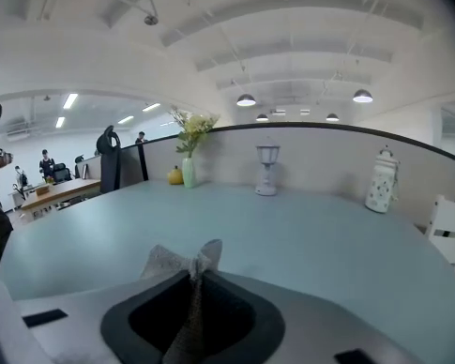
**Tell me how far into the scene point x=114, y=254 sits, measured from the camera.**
0.6 ft.

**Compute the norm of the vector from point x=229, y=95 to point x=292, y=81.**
7.9 ft.

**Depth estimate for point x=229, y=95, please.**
17.8 ft.

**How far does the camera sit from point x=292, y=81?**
14.5 ft.

